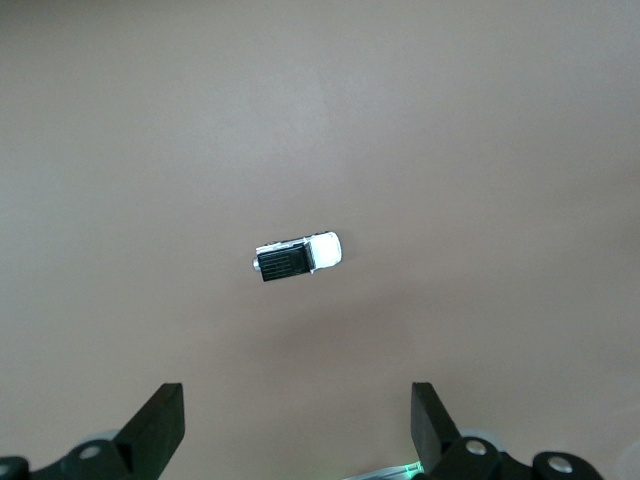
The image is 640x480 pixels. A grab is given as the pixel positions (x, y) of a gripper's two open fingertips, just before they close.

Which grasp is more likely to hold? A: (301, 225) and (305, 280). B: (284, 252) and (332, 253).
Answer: A

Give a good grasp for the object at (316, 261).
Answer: [[293, 233], [303, 276]]

